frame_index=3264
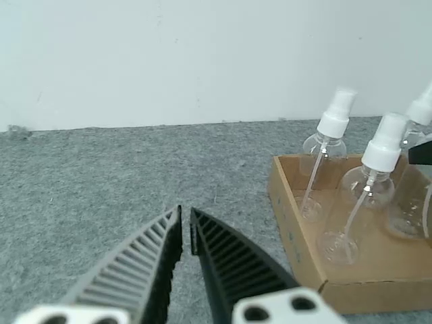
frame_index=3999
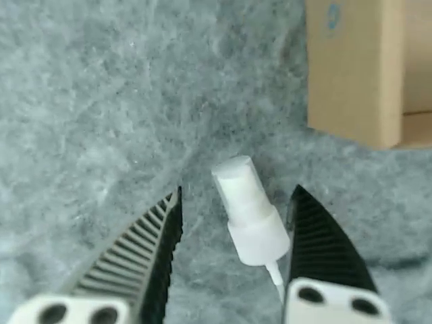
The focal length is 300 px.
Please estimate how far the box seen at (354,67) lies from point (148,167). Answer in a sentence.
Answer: Going straight from the box seen at (354,67) to point (148,167) covers 83 mm.
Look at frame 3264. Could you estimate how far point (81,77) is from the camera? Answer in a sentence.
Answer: Relative to the camera, point (81,77) sits at a depth of 485 mm.
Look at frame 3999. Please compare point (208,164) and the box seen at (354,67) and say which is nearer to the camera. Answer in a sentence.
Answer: Of point (208,164) and the box seen at (354,67), the lower depth value goes to the box seen at (354,67).
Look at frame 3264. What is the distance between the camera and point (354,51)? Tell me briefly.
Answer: The camera depth at point (354,51) is 514 mm.
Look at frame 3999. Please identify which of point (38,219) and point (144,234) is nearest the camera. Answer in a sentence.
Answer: Out of point (38,219) and point (144,234), closest to the camera is point (144,234).
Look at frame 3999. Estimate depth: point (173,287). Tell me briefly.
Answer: Point (173,287) is at a depth of 139 mm.
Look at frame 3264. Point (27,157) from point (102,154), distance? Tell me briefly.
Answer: The distance separating point (27,157) and point (102,154) is roughly 98 mm.
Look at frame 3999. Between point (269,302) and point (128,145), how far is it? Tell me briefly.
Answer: The 3D distance between point (128,145) and point (269,302) comes to 96 mm.
